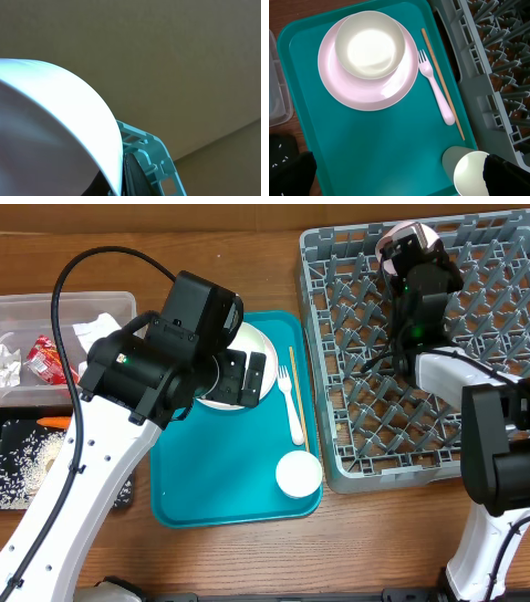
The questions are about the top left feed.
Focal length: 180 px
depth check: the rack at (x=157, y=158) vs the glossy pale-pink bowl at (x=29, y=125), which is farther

the rack

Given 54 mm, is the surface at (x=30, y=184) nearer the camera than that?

nope

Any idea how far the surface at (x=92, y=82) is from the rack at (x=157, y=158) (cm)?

20.0 cm

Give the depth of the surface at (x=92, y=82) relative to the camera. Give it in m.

0.275 m

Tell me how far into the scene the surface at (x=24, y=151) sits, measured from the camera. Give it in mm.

128 mm

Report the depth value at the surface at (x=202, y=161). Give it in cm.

56.3 cm

